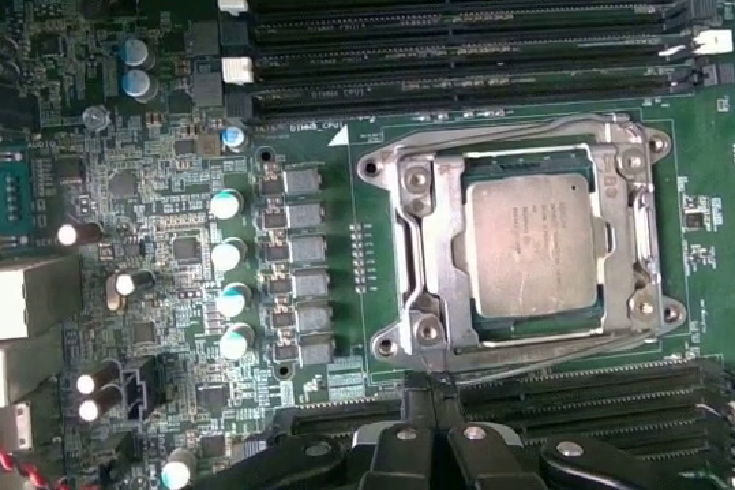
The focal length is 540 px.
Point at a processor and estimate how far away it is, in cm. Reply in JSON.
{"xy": [533, 239], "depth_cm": 16.4}
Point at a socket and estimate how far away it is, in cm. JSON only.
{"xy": [408, 231], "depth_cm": 16.4}
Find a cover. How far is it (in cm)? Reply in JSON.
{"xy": [636, 231], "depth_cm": 17.0}
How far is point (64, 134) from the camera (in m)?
0.16
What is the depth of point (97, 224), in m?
0.16
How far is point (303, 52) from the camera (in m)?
0.16
